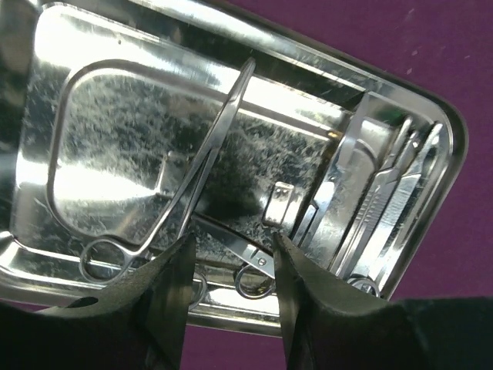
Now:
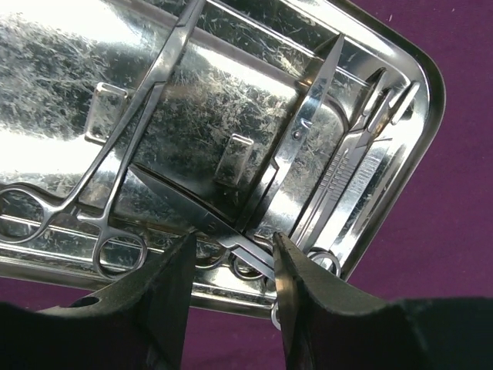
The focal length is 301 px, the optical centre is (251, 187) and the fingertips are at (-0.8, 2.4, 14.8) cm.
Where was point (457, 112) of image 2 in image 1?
[479, 144]
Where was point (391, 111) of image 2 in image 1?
[416, 149]
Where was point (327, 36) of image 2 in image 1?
[354, 93]
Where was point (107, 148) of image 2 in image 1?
[174, 202]
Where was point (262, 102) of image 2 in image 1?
[300, 153]
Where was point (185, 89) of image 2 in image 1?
[235, 149]
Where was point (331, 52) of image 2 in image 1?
[359, 106]
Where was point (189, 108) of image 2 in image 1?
[239, 164]
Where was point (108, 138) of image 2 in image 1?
[174, 194]
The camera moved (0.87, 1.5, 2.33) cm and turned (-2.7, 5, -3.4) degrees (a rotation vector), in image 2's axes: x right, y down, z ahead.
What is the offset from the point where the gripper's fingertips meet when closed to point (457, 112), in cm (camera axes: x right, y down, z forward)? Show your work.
Same point in image 1: (479, 144)
Lens distortion: small
With the camera's turn undone = (479, 144) rotated by (2.7, -5, 3.4) degrees = (444, 145)
Disparity in y = 145 - 112 = 33 px
Pixels from centre = 145 - 187 = -42 px
Depth = (focal length × move down - pixels from centre × move ahead) / disparity = (301 × 1.5 - (-42) × 2.33) / 33 = (451.5 - (-97.86)) / 33 = 549.36 / 33 = 16.6 cm
Right of the camera ≈ 11.5 cm
Down from the camera ≈ -4.2 cm
Offset = (right, down, depth) - fingertips = (11.5, -4.2, 16.6) - (-0.8, 2.4, 14.8) = (12.3, -6.6, 1.8) cm
Between the fingers? no
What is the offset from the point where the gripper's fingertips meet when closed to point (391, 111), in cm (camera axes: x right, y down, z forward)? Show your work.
Same point in image 1: (416, 149)
Lens distortion: small
With the camera's turn undone = (416, 149) rotated by (2.7, -5, 3.4) degrees = (386, 145)
Disparity in y = 145 - 111 = 34 px
Pixels from centre = 145 - 187 = -42 px
Depth = (focal length × move down - pixels from centre × move ahead) / disparity = (301 × 1.5 - (-42) × 2.33) / 34 = (451.5 - (-97.86)) / 34 = 549.36 / 34 = 16.2 cm
Right of the camera = (x - centre x) × depth / focal length = (391 - 251) × 16.2 / 301 = 7.5 cm
Down from the camera = (y - centre y) × depth / focal length = (111 - 187) × 16.2 / 301 = -4.1 cm
Offset = (right, down, depth) - fingertips = (7.5, -4.1, 16.2) - (-0.8, 2.4, 14.8) = (8.3, -6.5, 1.4) cm
Between the fingers? no
